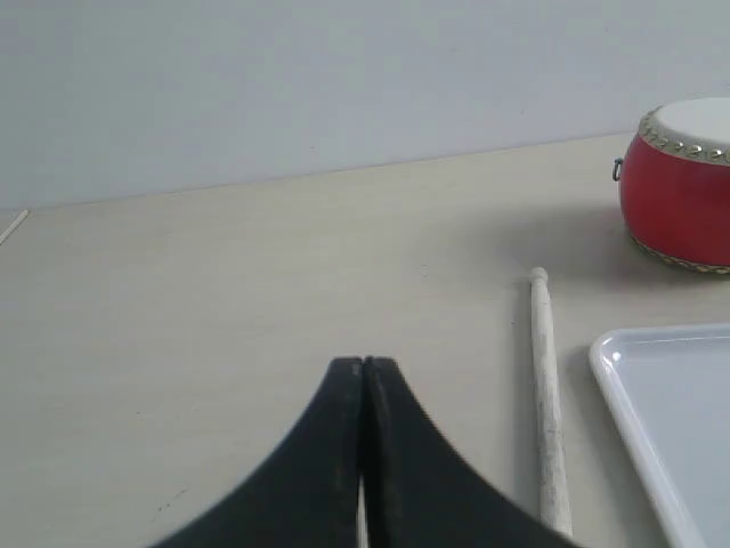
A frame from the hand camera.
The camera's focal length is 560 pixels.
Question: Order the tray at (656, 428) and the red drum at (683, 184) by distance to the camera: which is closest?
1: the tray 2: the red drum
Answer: 1

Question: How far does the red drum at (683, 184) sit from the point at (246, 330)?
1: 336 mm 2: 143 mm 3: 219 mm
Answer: 1

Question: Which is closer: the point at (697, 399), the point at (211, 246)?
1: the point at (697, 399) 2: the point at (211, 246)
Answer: 1

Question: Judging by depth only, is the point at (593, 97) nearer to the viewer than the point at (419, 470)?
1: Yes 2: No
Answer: 2

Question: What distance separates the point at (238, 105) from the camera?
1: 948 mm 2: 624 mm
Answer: 2

